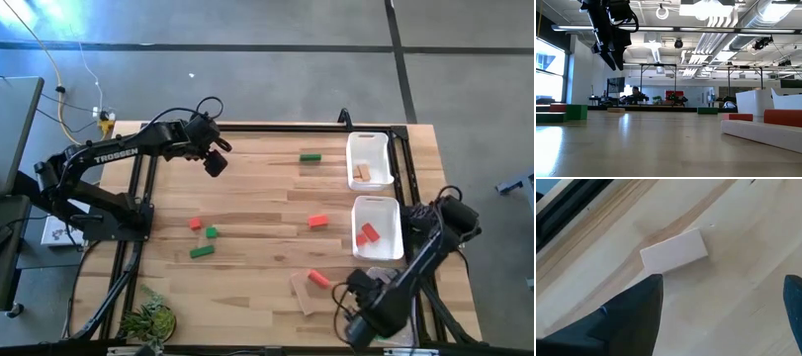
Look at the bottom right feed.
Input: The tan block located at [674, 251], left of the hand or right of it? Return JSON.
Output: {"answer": "left"}
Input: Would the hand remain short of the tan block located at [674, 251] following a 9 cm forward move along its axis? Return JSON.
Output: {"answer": true}
